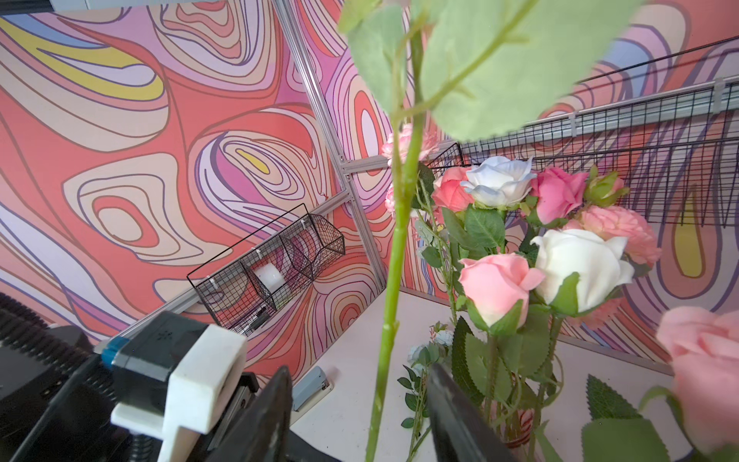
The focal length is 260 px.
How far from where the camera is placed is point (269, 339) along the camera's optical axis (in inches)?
30.54

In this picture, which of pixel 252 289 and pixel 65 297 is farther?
pixel 252 289

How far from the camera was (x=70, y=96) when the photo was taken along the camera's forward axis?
490 millimetres

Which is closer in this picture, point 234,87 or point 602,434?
point 602,434

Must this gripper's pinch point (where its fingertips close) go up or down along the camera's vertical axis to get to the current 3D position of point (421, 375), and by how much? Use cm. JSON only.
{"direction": "down", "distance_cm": 27.7}

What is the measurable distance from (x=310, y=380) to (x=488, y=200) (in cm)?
61.5

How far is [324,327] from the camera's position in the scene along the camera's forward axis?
0.89 meters

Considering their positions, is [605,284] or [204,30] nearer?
[605,284]

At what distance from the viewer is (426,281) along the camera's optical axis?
2.934 feet

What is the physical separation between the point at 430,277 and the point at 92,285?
85.9 centimetres

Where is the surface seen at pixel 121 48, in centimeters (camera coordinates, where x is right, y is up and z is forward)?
(-48.5, 35.0, 53.2)

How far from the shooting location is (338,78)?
74.2cm

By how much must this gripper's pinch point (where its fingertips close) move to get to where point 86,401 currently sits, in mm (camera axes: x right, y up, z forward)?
(-157, -42, 54)

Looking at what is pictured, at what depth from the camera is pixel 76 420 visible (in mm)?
148

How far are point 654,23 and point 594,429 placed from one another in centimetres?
48.6

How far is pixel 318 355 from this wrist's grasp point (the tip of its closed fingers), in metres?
0.88

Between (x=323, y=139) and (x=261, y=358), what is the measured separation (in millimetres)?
658

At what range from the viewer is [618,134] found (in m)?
0.40

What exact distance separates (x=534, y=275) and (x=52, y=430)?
0.31 meters

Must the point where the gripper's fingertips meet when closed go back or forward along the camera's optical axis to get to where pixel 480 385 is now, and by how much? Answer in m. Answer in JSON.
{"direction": "forward", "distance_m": 0.114}

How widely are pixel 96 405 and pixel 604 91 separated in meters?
0.67

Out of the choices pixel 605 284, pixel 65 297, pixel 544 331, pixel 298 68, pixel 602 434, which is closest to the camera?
pixel 602 434

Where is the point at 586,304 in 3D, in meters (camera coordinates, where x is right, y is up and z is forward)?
(0.159, -0.048, 0.179)

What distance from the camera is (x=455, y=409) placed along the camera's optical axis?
73mm

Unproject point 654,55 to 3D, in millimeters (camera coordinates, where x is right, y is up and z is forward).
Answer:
(408, 223, 355)

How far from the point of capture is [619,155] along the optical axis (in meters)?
0.42

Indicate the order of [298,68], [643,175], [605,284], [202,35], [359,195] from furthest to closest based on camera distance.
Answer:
[359,195] → [298,68] → [202,35] → [643,175] → [605,284]
